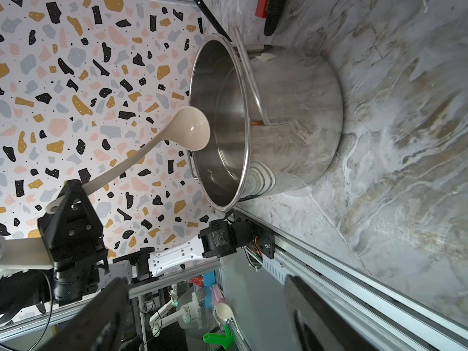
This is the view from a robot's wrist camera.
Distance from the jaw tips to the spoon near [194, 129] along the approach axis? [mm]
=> 283mm
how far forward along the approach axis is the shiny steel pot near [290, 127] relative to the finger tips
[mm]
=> 192mm
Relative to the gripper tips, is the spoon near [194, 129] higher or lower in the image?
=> higher
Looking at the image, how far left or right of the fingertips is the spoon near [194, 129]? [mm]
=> left by 28mm
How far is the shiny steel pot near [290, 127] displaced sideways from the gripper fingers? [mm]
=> right by 104mm
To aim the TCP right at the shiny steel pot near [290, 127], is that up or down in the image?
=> up
